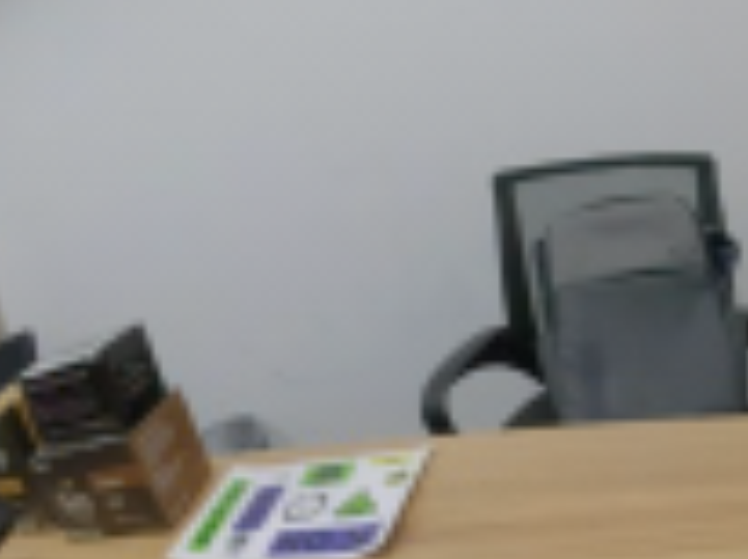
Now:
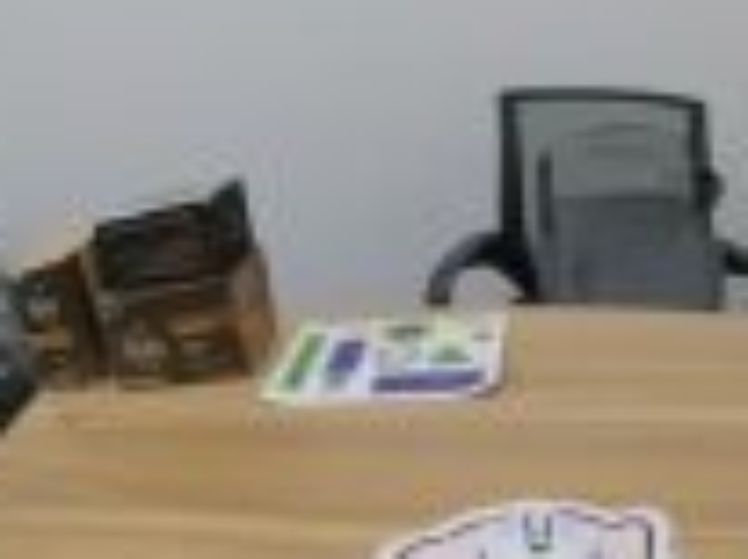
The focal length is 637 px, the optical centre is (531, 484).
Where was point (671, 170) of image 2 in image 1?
[678, 241]
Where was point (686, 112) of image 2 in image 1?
[692, 171]
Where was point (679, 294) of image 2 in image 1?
[694, 380]
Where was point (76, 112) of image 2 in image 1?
[96, 223]
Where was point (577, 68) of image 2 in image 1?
[584, 139]
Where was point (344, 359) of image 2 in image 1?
[256, 511]
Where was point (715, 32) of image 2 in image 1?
[722, 79]
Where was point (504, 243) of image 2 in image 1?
[512, 337]
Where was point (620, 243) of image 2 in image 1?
[628, 328]
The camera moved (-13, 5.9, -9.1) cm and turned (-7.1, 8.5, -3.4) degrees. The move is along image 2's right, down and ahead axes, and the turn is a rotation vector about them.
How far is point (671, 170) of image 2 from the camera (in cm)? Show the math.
In image 1: (678, 241)
Lens distortion: too large to triangulate
Estimated depth ~ 104.5 cm
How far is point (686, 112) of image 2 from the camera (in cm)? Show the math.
In image 1: (692, 171)
Lens distortion: too large to triangulate
Estimated depth ~ 110.1 cm
